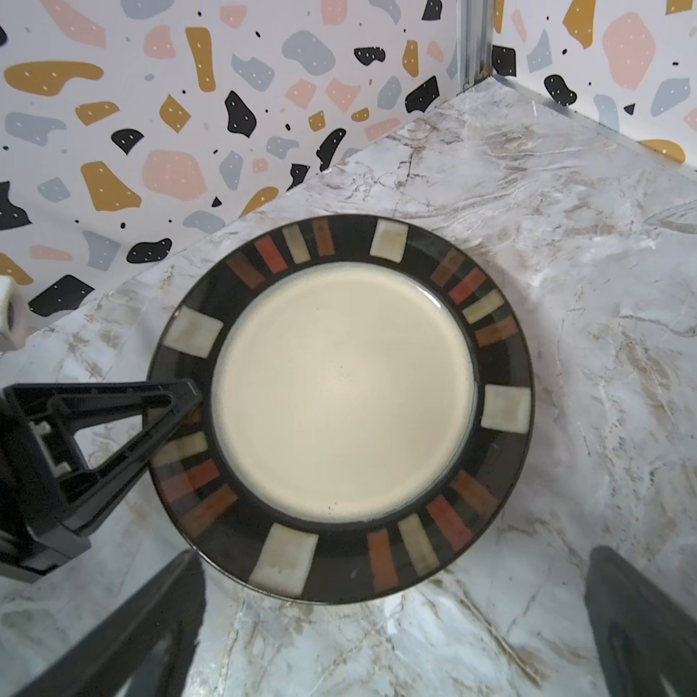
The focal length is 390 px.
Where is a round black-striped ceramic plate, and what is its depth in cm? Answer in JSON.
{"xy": [306, 560], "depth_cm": 19.1}
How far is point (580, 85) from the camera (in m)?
0.450
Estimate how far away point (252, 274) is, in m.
0.265
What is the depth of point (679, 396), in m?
0.264
